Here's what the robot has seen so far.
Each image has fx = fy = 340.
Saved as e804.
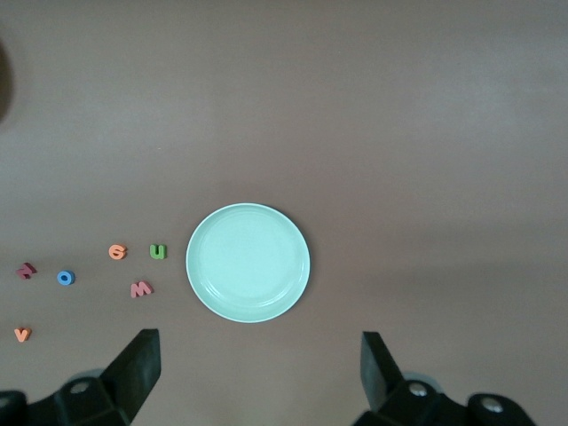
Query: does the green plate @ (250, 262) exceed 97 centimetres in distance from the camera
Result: No
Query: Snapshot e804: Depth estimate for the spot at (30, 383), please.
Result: 62.9 centimetres
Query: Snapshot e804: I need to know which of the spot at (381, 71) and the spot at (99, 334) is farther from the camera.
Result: The spot at (99, 334)
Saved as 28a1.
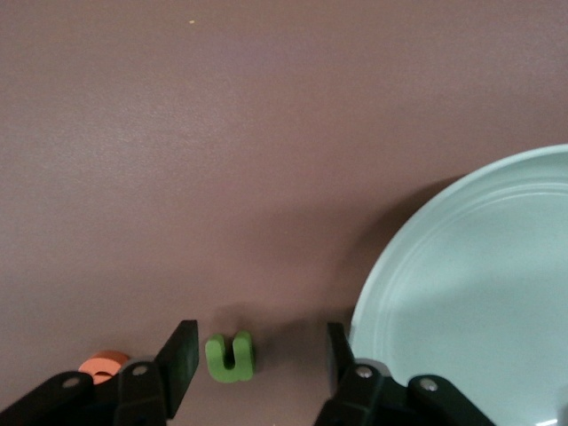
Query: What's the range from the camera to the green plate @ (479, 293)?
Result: 16.8 centimetres
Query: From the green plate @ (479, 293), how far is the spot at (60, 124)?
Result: 22.8 centimetres
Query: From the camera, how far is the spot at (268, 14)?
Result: 16.6 centimetres
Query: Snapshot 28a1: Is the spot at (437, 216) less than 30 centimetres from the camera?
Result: Yes
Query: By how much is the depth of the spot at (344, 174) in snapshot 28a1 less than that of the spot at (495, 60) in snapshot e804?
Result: 33.7 centimetres
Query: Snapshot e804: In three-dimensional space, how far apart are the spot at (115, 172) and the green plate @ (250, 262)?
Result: 26.5 centimetres
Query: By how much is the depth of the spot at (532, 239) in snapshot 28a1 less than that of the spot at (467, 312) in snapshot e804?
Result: 40.4 centimetres
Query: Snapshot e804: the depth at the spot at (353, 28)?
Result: 51.0 centimetres
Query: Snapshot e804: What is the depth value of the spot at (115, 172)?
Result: 55.9 centimetres
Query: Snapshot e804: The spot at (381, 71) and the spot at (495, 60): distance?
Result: 16.9 centimetres
